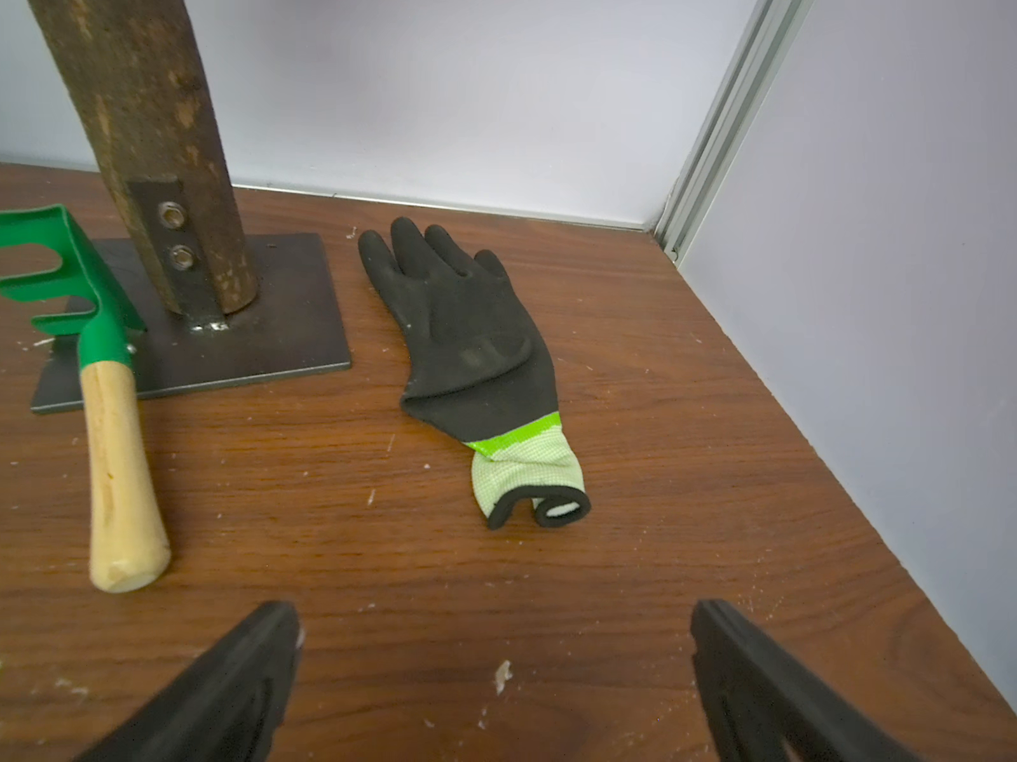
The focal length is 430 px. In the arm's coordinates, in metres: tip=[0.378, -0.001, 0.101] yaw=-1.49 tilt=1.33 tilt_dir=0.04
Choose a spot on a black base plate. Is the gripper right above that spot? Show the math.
Black base plate: pixel (282, 340)
Where the gripper would land: (442, 732)
Error right in the image ~ -0.112 m
Error up in the image ~ 0.177 m
Image right, in the arm's axes = (cos(yaw), sin(yaw)) = (cos(-1.49), sin(-1.49)) = (0.081, -0.997)
Image up, in the arm's axes = (-sin(yaw), cos(yaw)) = (0.997, 0.081)
Move = error right * image right + error up * image up = -0.112 * (0.081, -0.997) + 0.177 * (0.997, 0.081) = (0.167, 0.126) m
Target = tip + move = (0.378, -0.001) + (0.167, 0.126) = (0.545, 0.125) m
Length of the move = sqrt(0.167**2 + 0.126**2) = 0.209 m
Lined up (within 0.02 m)? 0.209 >= 0.02, so no
